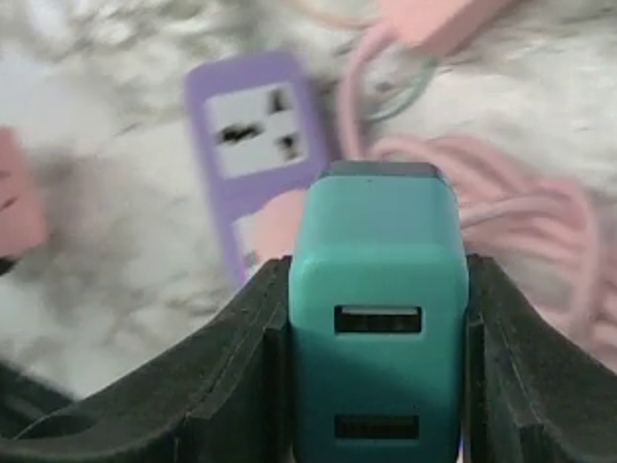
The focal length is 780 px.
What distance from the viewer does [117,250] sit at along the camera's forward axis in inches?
16.38

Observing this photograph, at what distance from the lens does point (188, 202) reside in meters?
0.389

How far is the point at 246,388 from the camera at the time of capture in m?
0.097

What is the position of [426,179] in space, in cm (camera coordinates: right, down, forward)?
(2.1, -0.9, 13.6)

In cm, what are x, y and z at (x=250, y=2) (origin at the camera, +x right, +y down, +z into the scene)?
(-2.7, -10.8, 36.8)

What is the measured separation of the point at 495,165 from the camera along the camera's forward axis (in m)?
0.297

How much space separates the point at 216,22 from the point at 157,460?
28.7 cm

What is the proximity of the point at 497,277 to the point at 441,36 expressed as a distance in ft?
0.583

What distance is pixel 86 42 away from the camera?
43.3cm

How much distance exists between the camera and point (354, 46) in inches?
13.20

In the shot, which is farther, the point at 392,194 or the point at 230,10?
the point at 230,10

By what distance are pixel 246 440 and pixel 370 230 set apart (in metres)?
0.035

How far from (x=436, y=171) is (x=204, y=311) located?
0.255 metres

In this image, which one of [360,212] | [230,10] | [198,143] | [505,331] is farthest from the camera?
[230,10]

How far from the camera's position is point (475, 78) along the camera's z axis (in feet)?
0.992

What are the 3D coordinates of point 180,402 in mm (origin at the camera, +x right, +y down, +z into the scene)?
(-13, 18, 85)

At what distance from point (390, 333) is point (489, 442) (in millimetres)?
21

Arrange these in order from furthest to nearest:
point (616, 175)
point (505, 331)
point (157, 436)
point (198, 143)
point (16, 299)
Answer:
point (16, 299) > point (198, 143) > point (616, 175) > point (505, 331) > point (157, 436)

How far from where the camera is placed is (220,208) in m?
0.304

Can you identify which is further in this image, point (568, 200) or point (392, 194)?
point (568, 200)

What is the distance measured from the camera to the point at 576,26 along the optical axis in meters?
0.279

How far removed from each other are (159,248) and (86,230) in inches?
2.10

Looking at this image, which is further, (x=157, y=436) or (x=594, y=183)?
(x=594, y=183)
